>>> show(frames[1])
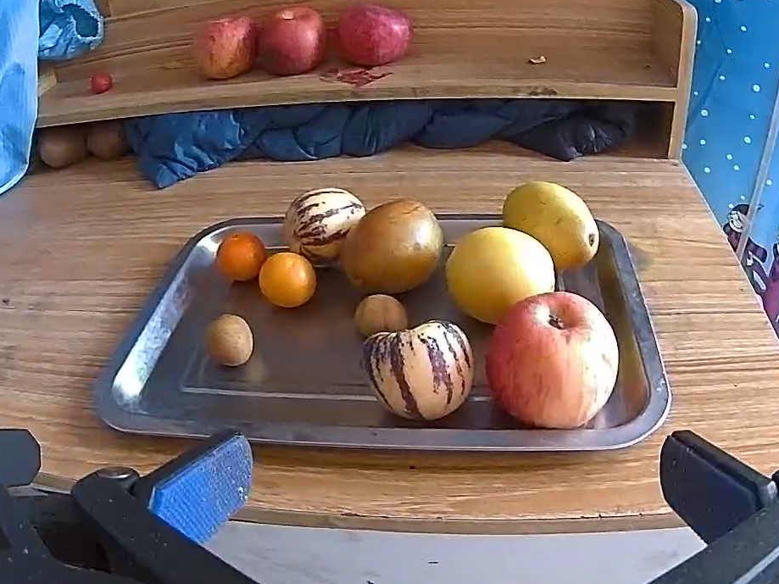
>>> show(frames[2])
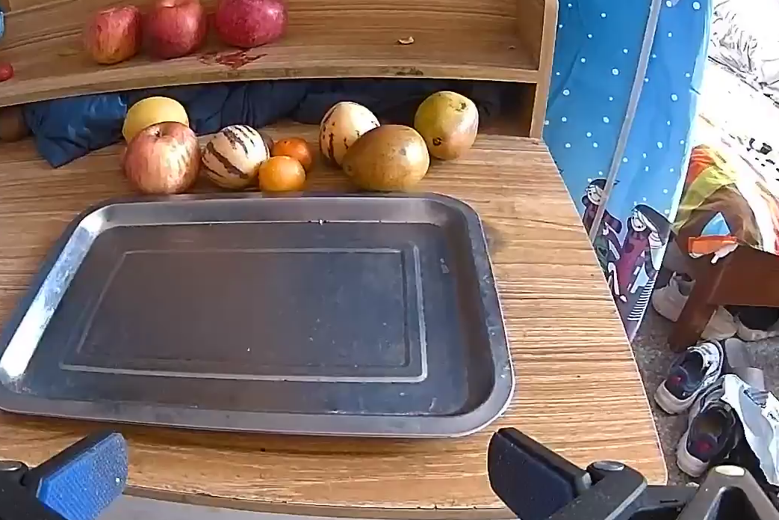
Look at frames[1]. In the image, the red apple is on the right.
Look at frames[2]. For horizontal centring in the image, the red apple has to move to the right.
